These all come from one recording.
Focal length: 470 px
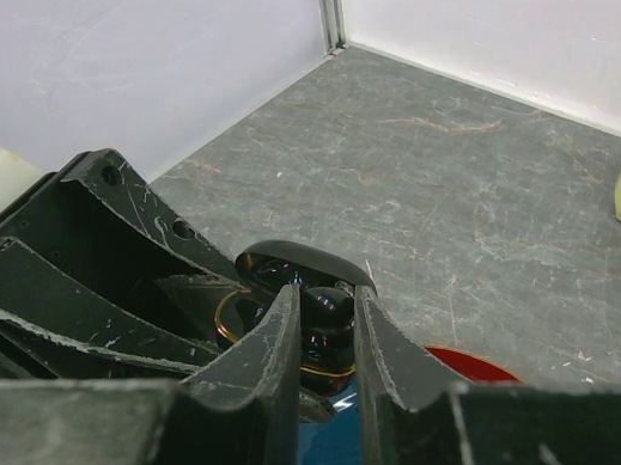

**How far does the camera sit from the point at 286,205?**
0.630 m from the camera.

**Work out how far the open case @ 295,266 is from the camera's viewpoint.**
Roughly 0.164 m from the viewpoint.

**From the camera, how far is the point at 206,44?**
Around 0.749 m.

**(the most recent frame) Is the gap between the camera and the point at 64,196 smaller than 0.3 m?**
yes

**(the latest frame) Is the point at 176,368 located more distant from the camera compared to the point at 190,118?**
no

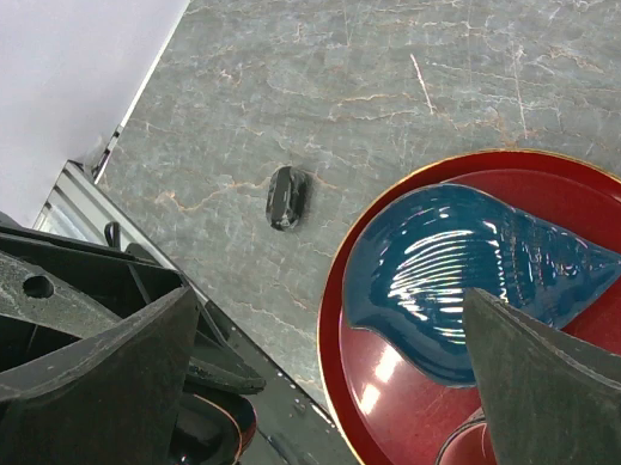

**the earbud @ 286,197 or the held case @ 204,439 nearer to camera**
It looks like the held case is nearer.

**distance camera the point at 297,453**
About 0.446 m from the camera.

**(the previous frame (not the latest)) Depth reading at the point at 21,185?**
Roughly 0.176 m from the viewpoint.

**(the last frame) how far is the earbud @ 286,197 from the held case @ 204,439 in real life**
Best guess: 0.347 m.

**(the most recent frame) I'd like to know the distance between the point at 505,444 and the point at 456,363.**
That's roughly 0.258 m.

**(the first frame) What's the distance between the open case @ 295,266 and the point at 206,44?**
0.681 m or so.

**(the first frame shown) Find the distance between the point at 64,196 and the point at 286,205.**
Best guess: 0.462 m.

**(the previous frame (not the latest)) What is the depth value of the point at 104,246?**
Maybe 0.185 m.

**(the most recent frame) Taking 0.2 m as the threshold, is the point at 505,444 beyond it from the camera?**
no

